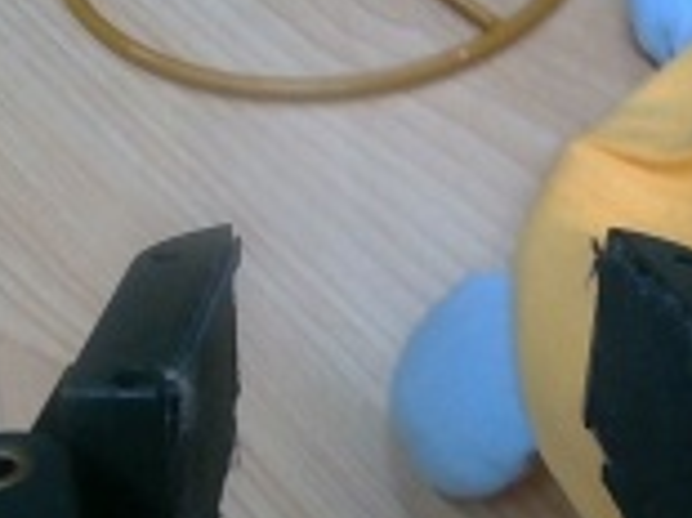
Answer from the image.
The depth of pixel [252, 127] is 24.1 cm.
The camera depth at pixel [412, 100] is 24.4 cm.
A straight line from pixel [60, 55] to pixel [252, 127] would be 6.0 cm long.
Pixel [484, 234] appears at a camera distance of 22.2 cm.
The camera sees pixel [180, 167] at a depth of 23.5 cm.
